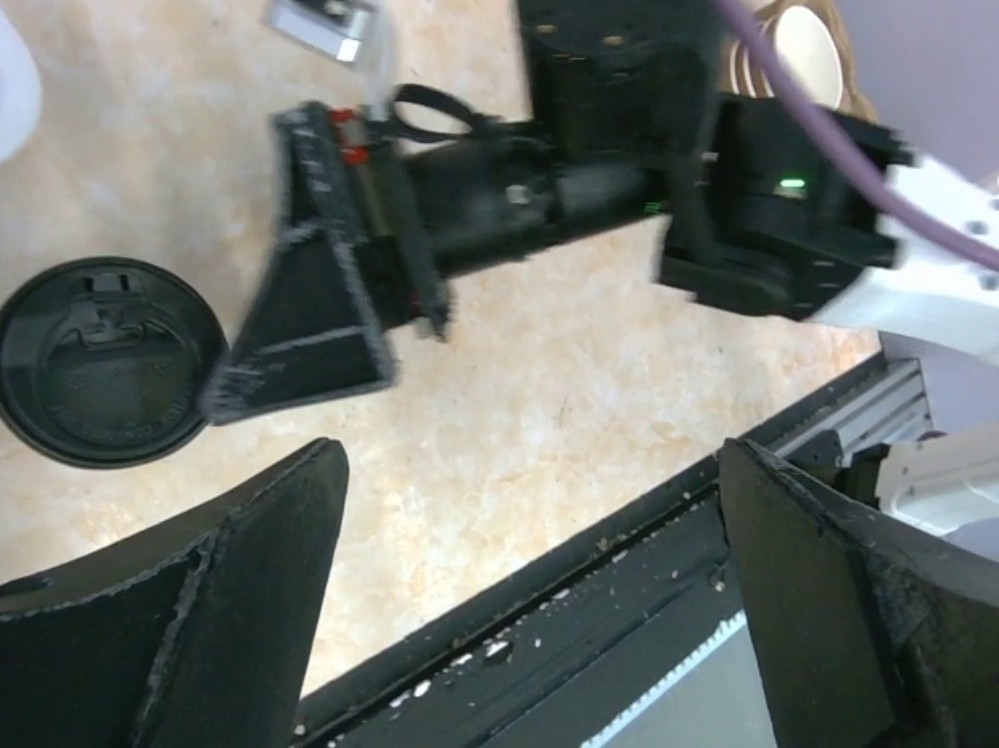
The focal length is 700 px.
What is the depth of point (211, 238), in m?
0.40
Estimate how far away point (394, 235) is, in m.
0.26
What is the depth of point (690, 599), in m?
0.61
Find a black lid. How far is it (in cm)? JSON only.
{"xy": [105, 345], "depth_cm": 28.0}
